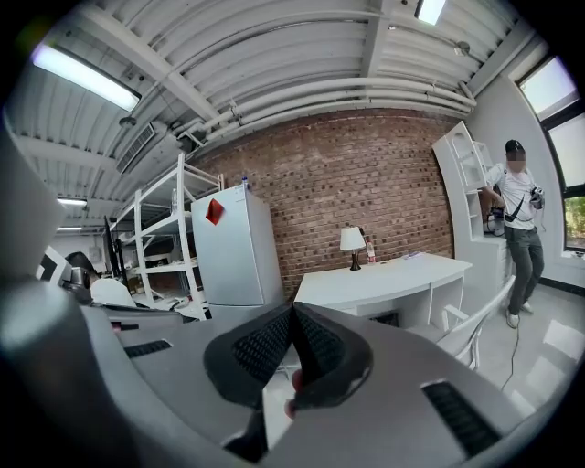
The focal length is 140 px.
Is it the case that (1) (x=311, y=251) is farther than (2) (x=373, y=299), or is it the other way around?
(1) (x=311, y=251)

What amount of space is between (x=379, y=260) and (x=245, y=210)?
4.471 ft

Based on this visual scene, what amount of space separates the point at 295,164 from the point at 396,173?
3.702 ft

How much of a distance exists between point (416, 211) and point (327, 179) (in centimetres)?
105.3

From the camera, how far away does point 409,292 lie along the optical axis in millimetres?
610

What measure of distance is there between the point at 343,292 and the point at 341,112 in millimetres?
1957

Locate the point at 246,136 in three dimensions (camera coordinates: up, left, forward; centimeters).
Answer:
(127.7, 60.2, 154.8)

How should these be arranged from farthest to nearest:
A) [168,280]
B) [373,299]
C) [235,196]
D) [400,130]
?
[168,280], [400,130], [235,196], [373,299]

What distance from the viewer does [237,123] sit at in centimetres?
128.6

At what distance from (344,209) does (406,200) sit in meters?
0.723

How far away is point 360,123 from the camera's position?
51.00 inches

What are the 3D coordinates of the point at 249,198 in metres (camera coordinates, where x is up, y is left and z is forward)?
(0.258, 0.311, 0.976)

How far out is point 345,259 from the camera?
1.359m

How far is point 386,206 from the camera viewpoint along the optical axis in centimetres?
127.5

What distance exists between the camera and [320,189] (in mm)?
1397

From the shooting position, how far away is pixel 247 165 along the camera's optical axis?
5.062 ft

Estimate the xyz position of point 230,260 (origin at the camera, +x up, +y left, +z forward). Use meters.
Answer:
(-0.183, 0.430, 0.912)

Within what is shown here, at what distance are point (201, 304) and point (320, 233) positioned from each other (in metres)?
1.277

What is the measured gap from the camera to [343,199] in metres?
1.357

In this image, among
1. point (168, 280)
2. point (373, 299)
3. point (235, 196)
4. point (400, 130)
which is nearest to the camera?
point (373, 299)

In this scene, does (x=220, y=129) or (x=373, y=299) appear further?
(x=220, y=129)

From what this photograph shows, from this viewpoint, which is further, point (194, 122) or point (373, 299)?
point (194, 122)

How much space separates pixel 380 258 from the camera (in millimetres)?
1291
